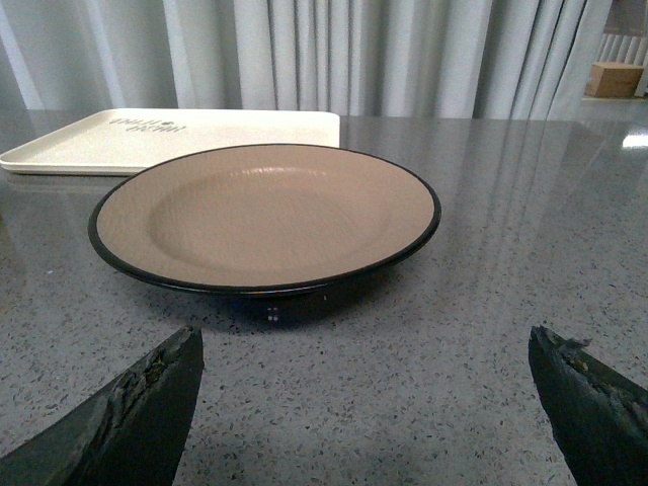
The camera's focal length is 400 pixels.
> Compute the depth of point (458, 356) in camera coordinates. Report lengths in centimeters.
21.4
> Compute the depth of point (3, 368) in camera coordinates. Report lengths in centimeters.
20.4
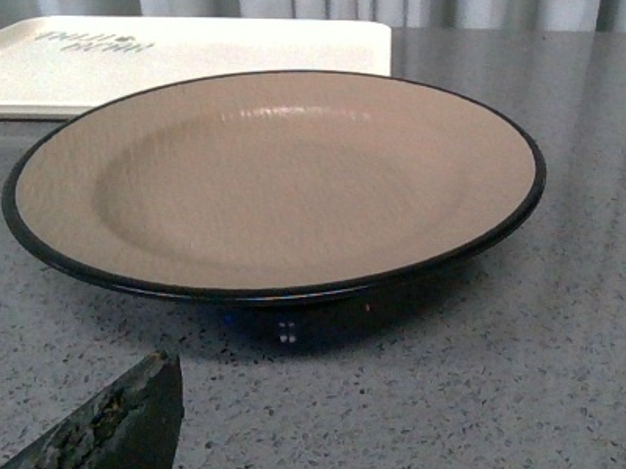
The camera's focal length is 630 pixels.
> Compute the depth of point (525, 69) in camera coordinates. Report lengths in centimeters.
55.4
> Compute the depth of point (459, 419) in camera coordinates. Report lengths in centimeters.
20.3
